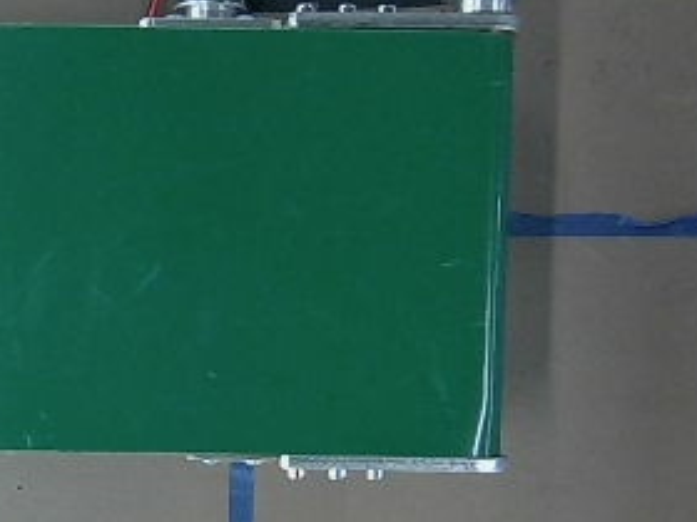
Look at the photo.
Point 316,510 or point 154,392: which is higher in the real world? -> point 154,392
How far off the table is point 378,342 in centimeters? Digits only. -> 6.9
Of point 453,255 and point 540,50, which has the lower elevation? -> point 540,50
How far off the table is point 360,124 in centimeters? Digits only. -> 6.7
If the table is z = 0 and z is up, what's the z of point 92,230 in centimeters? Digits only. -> 6.7
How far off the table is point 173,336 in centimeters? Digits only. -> 6.9
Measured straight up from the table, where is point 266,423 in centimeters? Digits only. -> 7.1
